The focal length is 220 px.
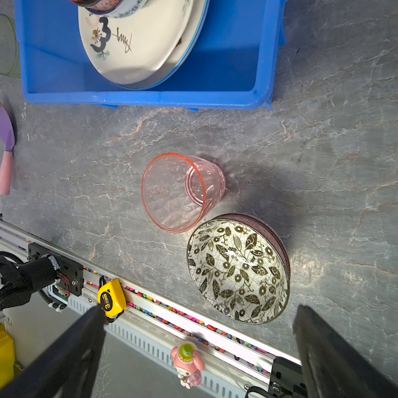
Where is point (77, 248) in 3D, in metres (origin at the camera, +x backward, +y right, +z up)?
(-0.496, -0.267, -0.102)

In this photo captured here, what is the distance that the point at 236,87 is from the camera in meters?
0.28

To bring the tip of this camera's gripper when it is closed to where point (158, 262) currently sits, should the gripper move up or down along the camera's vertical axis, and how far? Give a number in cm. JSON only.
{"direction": "down", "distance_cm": 5.5}

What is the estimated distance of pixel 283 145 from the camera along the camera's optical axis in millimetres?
269

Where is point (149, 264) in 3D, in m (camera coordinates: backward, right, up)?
(-0.402, -0.088, -0.108)

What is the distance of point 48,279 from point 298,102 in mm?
579

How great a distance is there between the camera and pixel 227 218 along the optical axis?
22.9 cm

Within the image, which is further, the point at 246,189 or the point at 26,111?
the point at 26,111

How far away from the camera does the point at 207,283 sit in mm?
284

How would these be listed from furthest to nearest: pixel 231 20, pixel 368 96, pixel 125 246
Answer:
1. pixel 125 246
2. pixel 231 20
3. pixel 368 96

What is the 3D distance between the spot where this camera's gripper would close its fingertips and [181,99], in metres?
0.18

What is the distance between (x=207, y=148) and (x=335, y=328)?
0.27 m

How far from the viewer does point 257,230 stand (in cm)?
21.5

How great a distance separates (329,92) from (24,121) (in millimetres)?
617

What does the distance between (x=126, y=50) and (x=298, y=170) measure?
0.28 m

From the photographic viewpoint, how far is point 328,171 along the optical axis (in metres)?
0.25

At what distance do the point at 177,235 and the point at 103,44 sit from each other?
0.955 ft

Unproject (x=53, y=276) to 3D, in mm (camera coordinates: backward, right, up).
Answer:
(-516, -331, -164)

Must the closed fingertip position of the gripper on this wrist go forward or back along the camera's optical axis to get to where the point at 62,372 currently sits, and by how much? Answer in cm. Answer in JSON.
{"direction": "back", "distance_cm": 2.7}

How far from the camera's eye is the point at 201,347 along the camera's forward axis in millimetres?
382

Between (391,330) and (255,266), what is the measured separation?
157mm

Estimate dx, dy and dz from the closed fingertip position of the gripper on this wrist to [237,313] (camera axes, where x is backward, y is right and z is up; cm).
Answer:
(-16.7, 4.5, -7.7)

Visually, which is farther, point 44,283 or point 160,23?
point 44,283

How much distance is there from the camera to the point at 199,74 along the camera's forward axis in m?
0.30

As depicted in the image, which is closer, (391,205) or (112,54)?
(391,205)

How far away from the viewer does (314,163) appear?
0.842 ft

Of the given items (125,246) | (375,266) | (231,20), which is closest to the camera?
(375,266)
